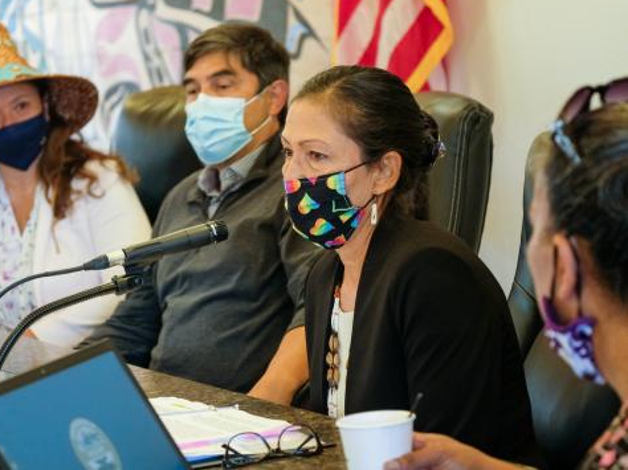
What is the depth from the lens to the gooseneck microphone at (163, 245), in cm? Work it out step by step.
Edge pixels: (82, 268), (227, 227)
Physical size parallel to the image plane ≈ 16.4 cm
Size in pixels = √((227 − 82)² + (268 − 227)²) = 151 px
Focal length ≈ 2120 px
Distance from the camera = focal length × physical size ÷ size in pixels = 2120 × 16.4 ÷ 151 = 230.3 cm
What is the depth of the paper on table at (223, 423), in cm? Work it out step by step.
Edge pixels: (150, 402), (290, 424)
Physical size parallel to the image plane ≈ 15.9 cm
Size in pixels = √((290 − 150)² + (424 − 402)²) = 142 px
Distance from the camera = focal length × physical size ÷ size in pixels = 2120 × 15.9 ÷ 142 = 237.4 cm
